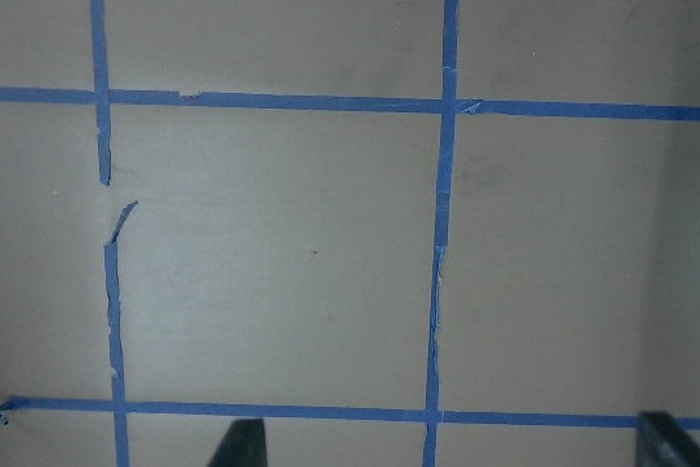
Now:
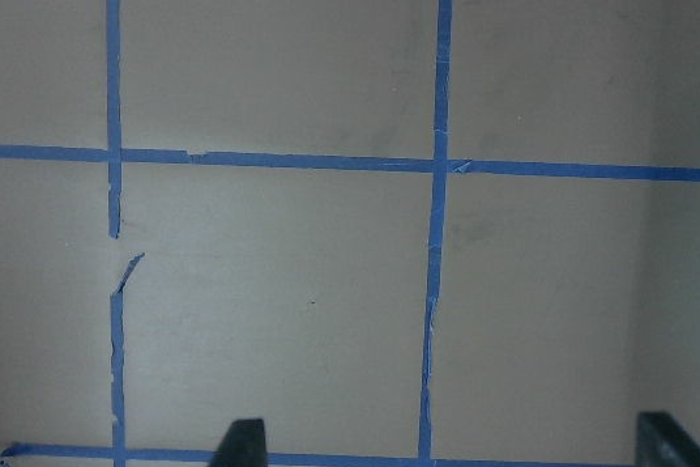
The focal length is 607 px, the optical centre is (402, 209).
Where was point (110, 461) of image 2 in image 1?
[110, 414]
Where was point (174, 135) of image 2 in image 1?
[164, 74]
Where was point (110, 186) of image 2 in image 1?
[99, 130]
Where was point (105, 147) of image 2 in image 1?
[91, 88]
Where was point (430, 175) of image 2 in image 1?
[438, 117]
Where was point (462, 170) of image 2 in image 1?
[472, 111]
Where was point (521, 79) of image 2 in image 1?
[537, 10]
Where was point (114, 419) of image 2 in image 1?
[113, 371]
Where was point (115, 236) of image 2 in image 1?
[106, 183]
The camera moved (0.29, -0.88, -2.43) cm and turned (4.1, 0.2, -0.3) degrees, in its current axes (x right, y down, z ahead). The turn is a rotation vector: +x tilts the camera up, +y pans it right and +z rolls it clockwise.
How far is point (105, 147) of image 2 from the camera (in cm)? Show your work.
Match in image 1: (91, 88)
Lens distortion: small
Without the rotation = (91, 88) rotated by (-4.1, -0.2, 0.3) degrees = (92, 131)
Disparity in y = 131 − 147 = -16 px
Pixels from centre = 131 − 209 = -78 px
Depth = (focal length × move down − pixels from centre × move ahead) ÷ disparity = (607 × (-0.88) − (-78) × (-2.43)) ÷ (-16) = (-534.16 − 189.54) ÷ (-16) = -723.7 ÷ (-16) = 45.2 cm
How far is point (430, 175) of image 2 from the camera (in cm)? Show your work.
Match in image 1: (438, 117)
Lens distortion: small
Without the rotation = (438, 117) rotated by (-4.1, -0.2, 0.3) degrees = (436, 161)
Disparity in y = 161 − 175 = -14 px
Pixels from centre = 161 − 209 = -48 px
Depth = (focal length × move down − pixels from centre × move ahead) ÷ disparity = (607 × (-0.88) − (-48) × (-2.43)) ÷ (-14) = (-534.16 − 116.64) ÷ (-14) = -650.8 ÷ (-14) = 46.5 cm
